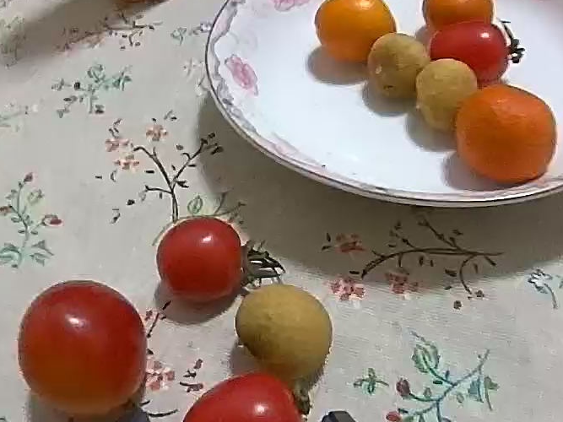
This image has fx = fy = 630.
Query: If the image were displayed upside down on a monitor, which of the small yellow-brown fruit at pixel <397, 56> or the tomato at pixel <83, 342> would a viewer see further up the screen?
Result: the tomato
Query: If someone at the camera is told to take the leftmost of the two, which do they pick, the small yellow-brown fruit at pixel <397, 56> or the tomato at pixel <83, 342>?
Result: the tomato
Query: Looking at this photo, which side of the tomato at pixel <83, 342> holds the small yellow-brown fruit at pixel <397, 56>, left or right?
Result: right
